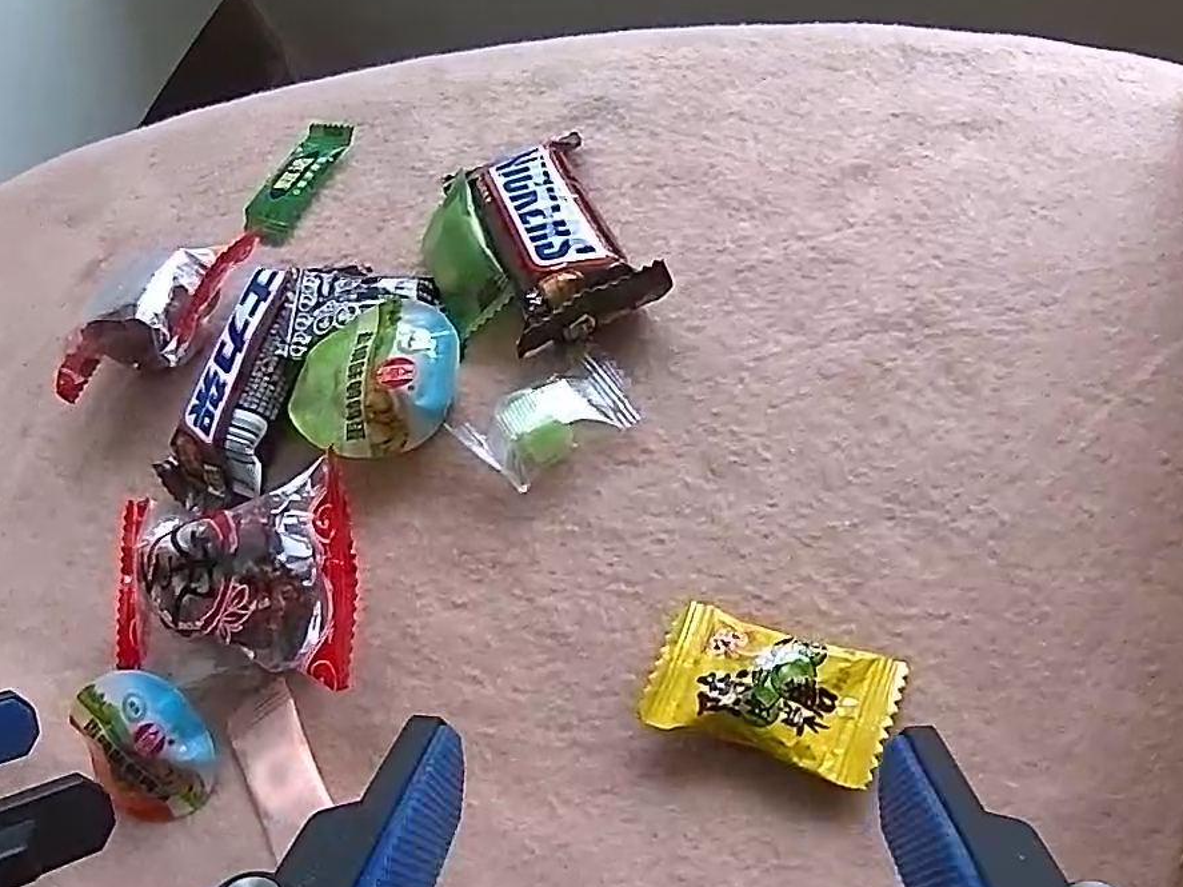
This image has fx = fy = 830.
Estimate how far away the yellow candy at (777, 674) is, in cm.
16.2
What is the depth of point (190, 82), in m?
0.676
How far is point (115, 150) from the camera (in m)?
0.289
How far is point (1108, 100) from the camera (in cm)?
19.6
